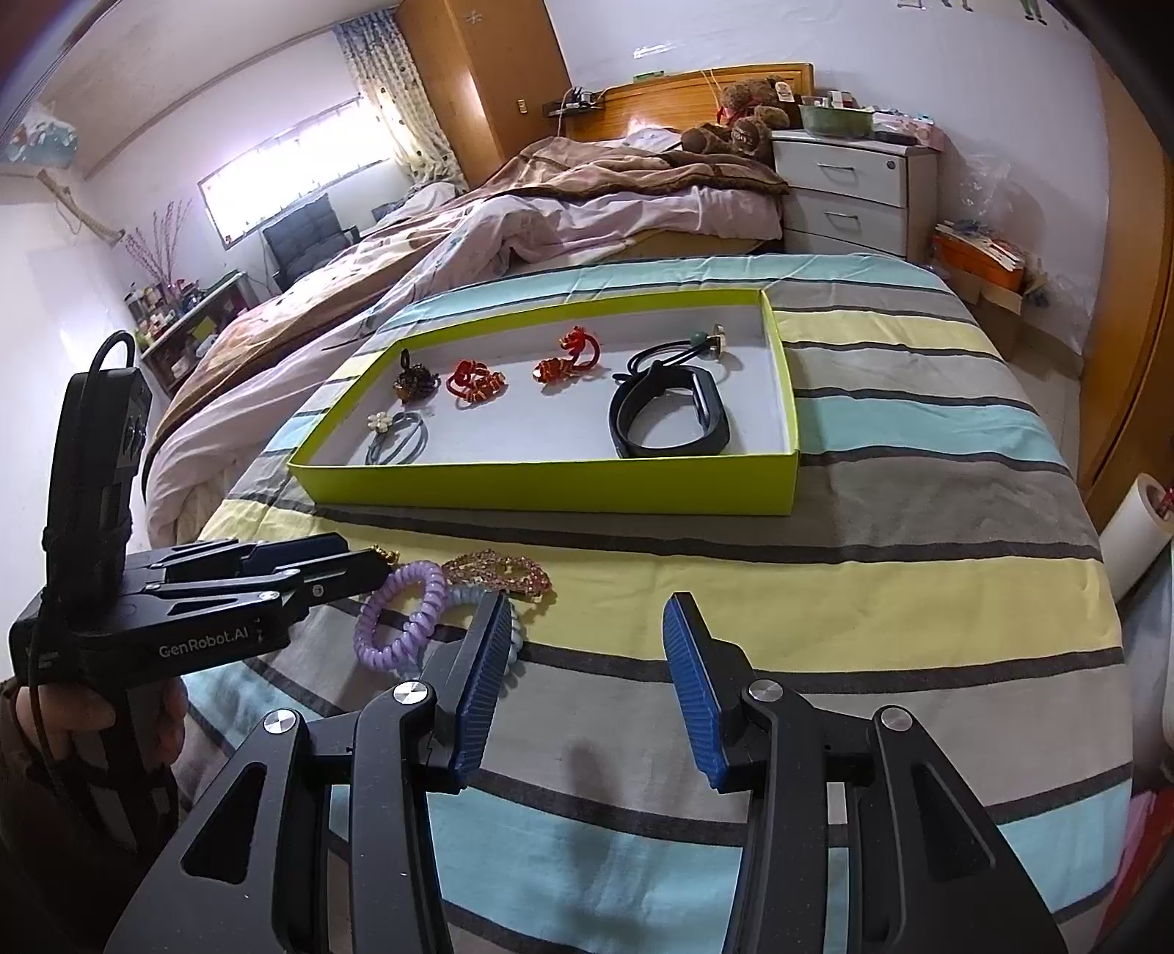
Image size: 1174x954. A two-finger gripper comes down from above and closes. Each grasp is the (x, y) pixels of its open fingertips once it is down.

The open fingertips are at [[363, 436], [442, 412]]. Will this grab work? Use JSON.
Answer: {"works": true}

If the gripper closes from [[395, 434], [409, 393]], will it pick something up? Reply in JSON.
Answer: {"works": false, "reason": "slips"}

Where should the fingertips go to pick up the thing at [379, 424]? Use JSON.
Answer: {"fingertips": [[386, 451], [390, 410]]}

